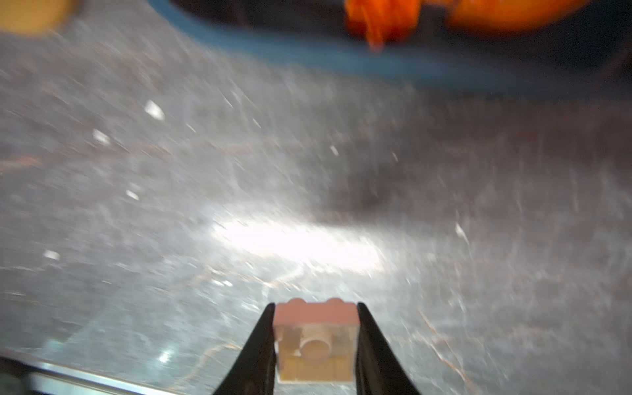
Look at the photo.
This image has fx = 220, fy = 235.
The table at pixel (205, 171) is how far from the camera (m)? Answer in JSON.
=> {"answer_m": 0.158}
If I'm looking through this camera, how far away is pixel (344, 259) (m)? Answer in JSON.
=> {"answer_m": 0.158}
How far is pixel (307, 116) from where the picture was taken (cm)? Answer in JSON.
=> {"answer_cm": 14.2}
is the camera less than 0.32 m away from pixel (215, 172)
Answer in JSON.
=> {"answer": true}
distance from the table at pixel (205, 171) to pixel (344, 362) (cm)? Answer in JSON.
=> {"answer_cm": 13.7}
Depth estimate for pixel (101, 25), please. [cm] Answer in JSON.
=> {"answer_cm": 14.6}
